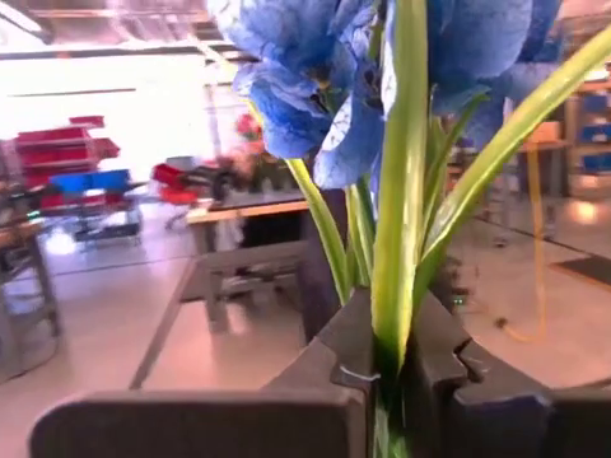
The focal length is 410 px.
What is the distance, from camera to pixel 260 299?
3.28m

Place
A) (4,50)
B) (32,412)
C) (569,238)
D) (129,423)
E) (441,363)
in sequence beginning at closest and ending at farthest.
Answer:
(129,423) → (441,363) → (32,412) → (569,238) → (4,50)

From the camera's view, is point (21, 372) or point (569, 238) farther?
point (569, 238)

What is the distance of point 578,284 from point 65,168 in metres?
5.21

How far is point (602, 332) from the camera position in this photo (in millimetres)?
2154

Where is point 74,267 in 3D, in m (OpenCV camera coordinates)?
(-2.469, 0.418, 4.643)

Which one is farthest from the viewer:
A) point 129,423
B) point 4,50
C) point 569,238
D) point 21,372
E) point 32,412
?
point 4,50

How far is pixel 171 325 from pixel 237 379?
3.288 feet

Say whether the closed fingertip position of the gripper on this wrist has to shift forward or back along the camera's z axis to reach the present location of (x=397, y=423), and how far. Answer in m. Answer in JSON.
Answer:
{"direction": "back", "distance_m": 0.026}

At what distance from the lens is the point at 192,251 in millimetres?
4704

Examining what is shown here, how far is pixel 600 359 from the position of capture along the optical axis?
1.94m

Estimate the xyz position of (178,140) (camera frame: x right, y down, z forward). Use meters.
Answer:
(-1.460, -1.030, 4.951)

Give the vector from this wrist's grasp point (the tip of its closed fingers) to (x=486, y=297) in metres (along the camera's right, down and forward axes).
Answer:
(1.266, 0.463, 2.698)

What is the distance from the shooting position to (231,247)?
2.99 metres

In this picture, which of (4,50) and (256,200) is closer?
(256,200)

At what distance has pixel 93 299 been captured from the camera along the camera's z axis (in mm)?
3689

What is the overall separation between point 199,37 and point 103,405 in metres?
5.17

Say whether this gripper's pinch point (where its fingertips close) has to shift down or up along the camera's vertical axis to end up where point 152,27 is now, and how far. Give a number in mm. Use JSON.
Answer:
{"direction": "up", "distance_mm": 2172}

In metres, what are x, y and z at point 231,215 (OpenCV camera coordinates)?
(-0.450, -0.082, 2.587)

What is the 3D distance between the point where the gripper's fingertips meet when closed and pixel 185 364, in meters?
2.58

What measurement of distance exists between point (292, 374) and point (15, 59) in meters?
5.58

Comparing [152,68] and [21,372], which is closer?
[21,372]

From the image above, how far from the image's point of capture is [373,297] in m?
0.08

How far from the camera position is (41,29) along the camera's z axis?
14.256ft

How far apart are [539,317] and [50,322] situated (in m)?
3.33

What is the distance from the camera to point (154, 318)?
124.10 inches

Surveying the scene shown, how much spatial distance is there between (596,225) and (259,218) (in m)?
3.49
